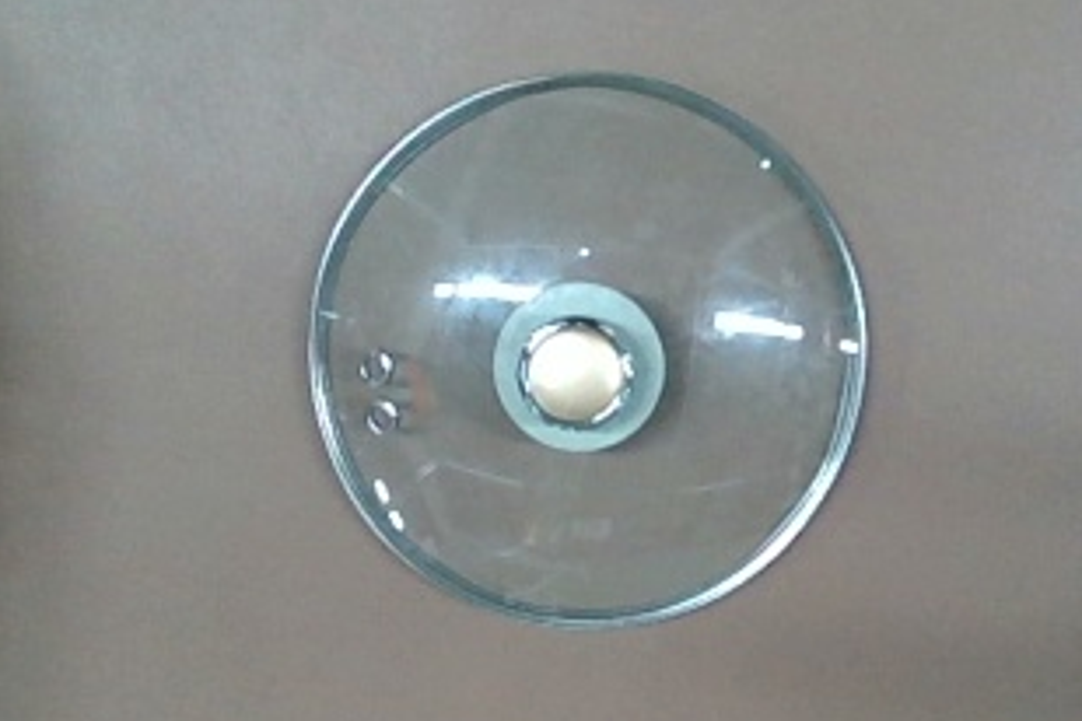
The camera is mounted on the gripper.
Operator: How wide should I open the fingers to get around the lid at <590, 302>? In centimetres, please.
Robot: 24.1 cm
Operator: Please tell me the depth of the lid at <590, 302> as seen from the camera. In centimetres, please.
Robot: 55.3 cm
